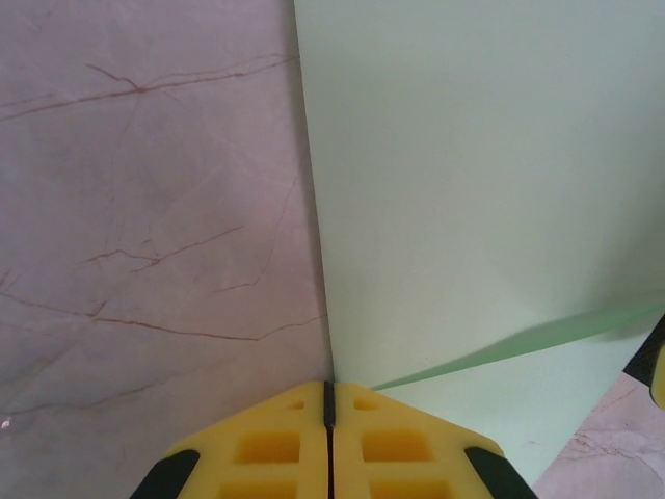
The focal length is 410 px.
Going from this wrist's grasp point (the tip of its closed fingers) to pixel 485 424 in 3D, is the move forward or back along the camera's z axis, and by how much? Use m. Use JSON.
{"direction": "forward", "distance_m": 0.022}

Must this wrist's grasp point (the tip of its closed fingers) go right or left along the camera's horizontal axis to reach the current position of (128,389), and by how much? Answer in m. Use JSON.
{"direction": "left", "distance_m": 0.038}

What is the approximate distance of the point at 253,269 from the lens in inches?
3.19

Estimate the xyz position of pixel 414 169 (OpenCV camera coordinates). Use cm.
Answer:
(1.9, -1.8, 8.9)

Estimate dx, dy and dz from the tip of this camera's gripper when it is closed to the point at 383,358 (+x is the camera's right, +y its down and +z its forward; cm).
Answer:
(1.3, -1.0, 0.4)

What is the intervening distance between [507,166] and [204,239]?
2.87 inches

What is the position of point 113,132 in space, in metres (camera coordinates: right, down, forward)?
(-0.035, -0.020, 0.067)

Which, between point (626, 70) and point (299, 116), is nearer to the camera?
point (299, 116)

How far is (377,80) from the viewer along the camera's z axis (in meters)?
0.083

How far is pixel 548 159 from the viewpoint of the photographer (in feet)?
0.338

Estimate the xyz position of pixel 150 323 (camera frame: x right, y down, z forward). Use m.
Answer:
(-0.033, 0.014, 0.076)

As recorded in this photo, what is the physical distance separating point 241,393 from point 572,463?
126 mm

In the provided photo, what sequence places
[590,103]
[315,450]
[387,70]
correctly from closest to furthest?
[315,450] < [387,70] < [590,103]

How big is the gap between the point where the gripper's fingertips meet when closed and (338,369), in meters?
0.008

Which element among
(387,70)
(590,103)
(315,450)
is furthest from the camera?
(590,103)

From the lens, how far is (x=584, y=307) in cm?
11.7

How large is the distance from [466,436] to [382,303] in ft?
0.113

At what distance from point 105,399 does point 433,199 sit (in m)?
0.078

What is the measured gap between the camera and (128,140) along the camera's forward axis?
6.8 cm

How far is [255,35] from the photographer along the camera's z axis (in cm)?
7.2

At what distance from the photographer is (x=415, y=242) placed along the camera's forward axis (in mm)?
93

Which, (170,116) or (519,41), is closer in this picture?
(170,116)

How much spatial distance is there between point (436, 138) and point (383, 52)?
0.022 meters

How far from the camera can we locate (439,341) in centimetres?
10.2

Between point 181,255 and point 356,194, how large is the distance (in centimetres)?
3.7

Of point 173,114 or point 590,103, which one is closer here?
point 173,114

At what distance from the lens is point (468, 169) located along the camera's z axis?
0.095 m
